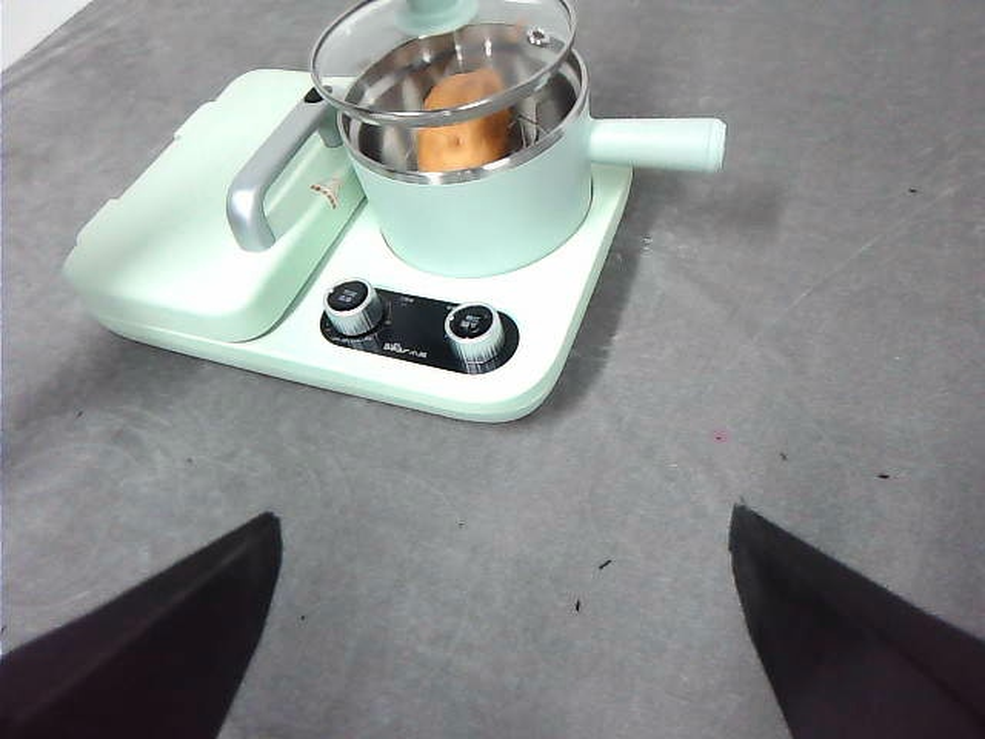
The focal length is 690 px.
The z-distance from the camera to the lid at (397,46) is 42.1 centimeters.
The depth of the knob at (354,307) is 42.8 centimeters.
The width of the knob at (354,307) is 3.4 centimeters.
